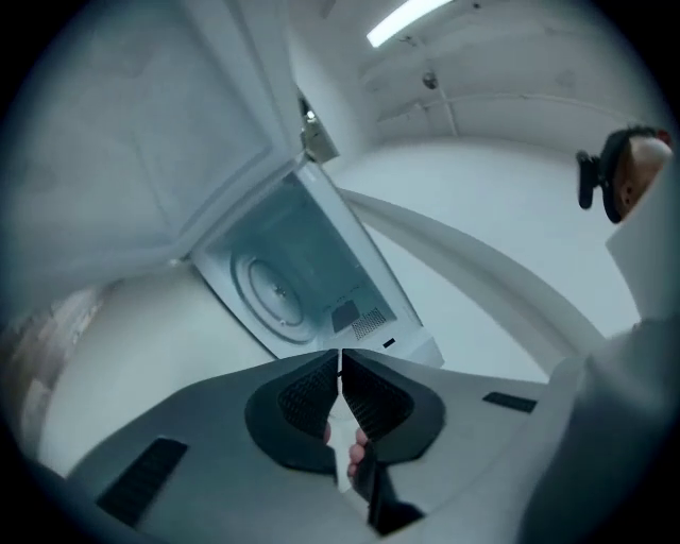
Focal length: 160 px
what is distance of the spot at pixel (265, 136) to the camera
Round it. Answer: About 4 inches from the camera.
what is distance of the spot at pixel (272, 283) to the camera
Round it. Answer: About 13 inches from the camera.
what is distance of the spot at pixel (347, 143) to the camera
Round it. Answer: About 95 inches from the camera.
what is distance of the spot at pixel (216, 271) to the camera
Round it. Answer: About 8 inches from the camera.
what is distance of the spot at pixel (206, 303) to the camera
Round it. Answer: About 8 inches from the camera.
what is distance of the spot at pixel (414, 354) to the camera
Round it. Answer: About 10 inches from the camera.
